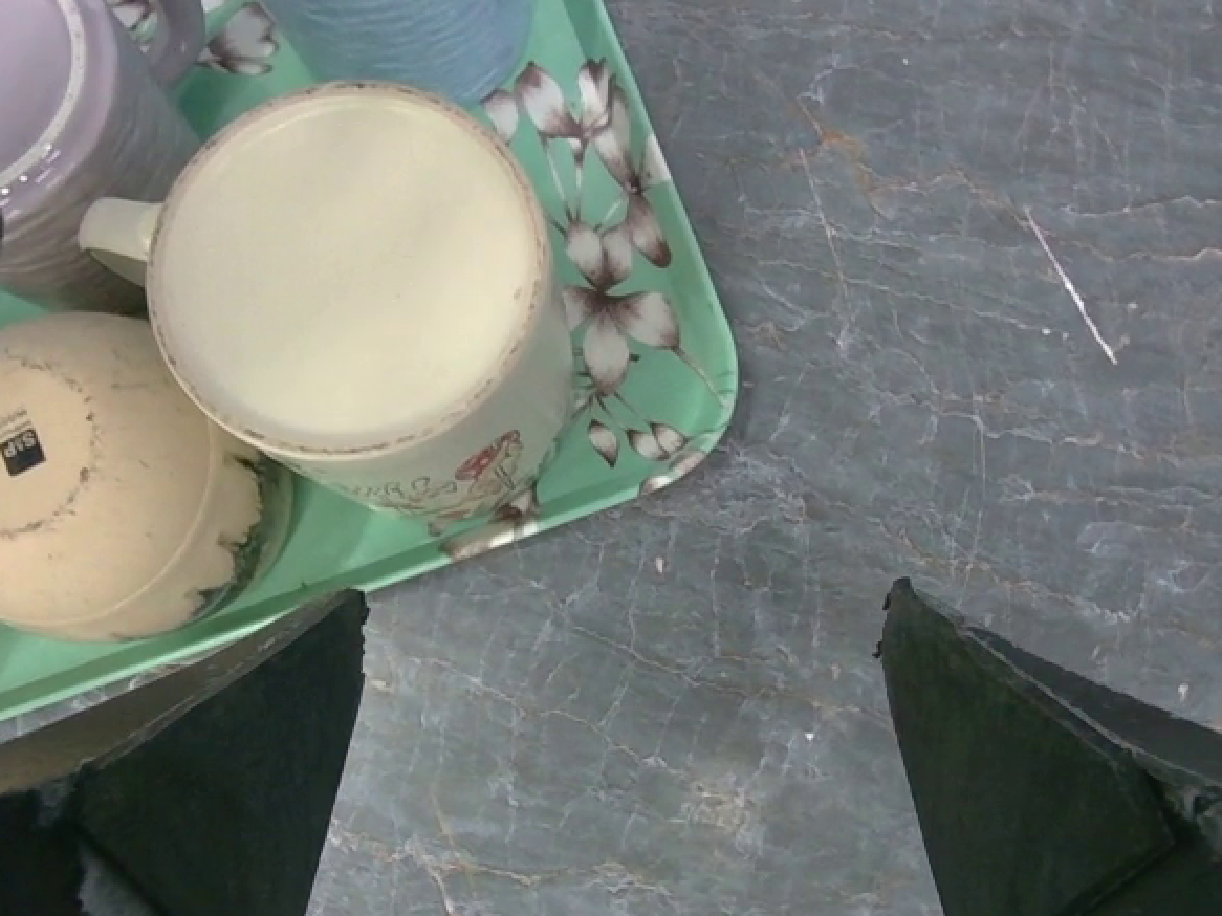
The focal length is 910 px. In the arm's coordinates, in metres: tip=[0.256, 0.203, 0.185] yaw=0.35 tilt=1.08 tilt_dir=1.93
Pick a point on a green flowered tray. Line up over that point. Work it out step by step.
Green flowered tray: pixel (571, 116)
Spot straight below the gripper: (633, 646)
Error right in the picture: about -0.024 m
Error up in the picture: about 0.203 m
Picture right, in the arm's axes = (cos(yaw), sin(yaw)) = (cos(0.35), sin(0.35)) = (0.939, 0.343)
Picture up, in the arm's axes = (-sin(yaw), cos(yaw)) = (-0.343, 0.939)
Move = error right * picture right + error up * picture up = -0.024 * (0.939, 0.343) + 0.203 * (-0.343, 0.939) = (-0.092, 0.182) m
Target = tip + move = (0.256, 0.203) + (-0.092, 0.182) = (0.164, 0.385) m
Length of the move = sqrt((-0.092)^2 + 0.182^2) = 0.204 m
Lined up before moving (within 0.02 m)? 0.204 >= 0.02, so no
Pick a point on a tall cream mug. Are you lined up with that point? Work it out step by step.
Tall cream mug: pixel (336, 252)
Spot straight below the gripper: (633, 646)
Error right in the picture: about -0.073 m
Error up in the picture: about 0.094 m
Picture right, in the arm's axes = (cos(yaw), sin(yaw)) = (cos(0.35), sin(0.35)) = (0.939, 0.343)
Picture up, in the arm's axes = (-sin(yaw), cos(yaw)) = (-0.343, 0.939)
Move = error right * picture right + error up * picture up = -0.073 * (0.939, 0.343) + 0.094 * (-0.343, 0.939) = (-0.101, 0.063) m
Target = tip + move = (0.256, 0.203) + (-0.101, 0.063) = (0.155, 0.266) m
Length of the move = sqrt((-0.101)^2 + 0.063^2) = 0.119 m
Lined up (within 0.02 m)? 0.119 >= 0.02, so no
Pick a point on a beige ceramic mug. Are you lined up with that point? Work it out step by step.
Beige ceramic mug: pixel (95, 512)
Spot straight below the gripper: (633, 646)
Error right in the picture: about -0.142 m
Error up in the picture: about 0.032 m
Picture right, in the arm's axes = (cos(yaw), sin(yaw)) = (cos(0.35), sin(0.35)) = (0.939, 0.343)
Picture up, in the arm's axes = (-sin(yaw), cos(yaw)) = (-0.343, 0.939)
Move = error right * picture right + error up * picture up = -0.142 * (0.939, 0.343) + 0.032 * (-0.343, 0.939) = (-0.144, -0.019) m
Target = tip + move = (0.256, 0.203) + (-0.144, -0.019) = (0.112, 0.184) m
Length of the move = sqrt((-0.144)^2 + (-0.019)^2) = 0.145 m
Lined up (within 0.02 m)? 0.145 >= 0.02, so no
